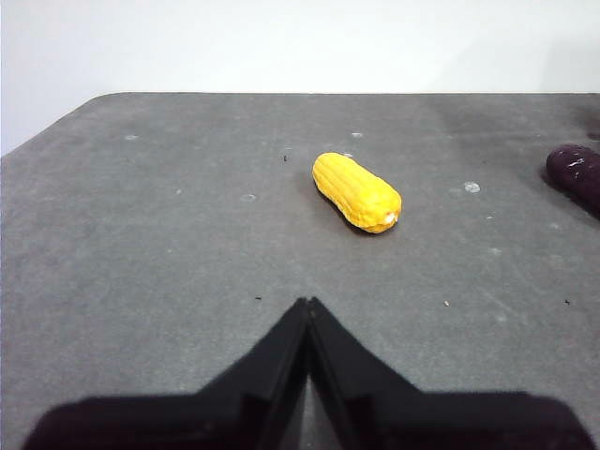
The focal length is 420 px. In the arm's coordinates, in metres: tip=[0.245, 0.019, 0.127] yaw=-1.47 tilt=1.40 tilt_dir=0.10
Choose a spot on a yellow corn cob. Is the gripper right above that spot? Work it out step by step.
Yellow corn cob: pixel (356, 192)
Where the gripper would land: below the picture
Gap right in the picture ~ 0.043 m
Gap up in the picture ~ 0.242 m
Picture right, in the arm's axes = (cos(yaw), sin(yaw)) = (cos(-1.47), sin(-1.47)) = (0.101, -0.995)
Picture up, in the arm's axes = (-sin(yaw), cos(yaw)) = (0.995, 0.101)
Move = gap right * picture right + gap up * picture up = 0.043 * (0.101, -0.995) + 0.242 * (0.995, 0.101) = (0.245, -0.018) m
Target = tip + move = (0.245, 0.019) + (0.245, -0.018) = (0.490, 0.001) m
Length of the move = sqrt(0.245**2 + (-0.018)**2) = 0.246 m
Lined up (within 0.02 m)? 0.246 >= 0.02, so no
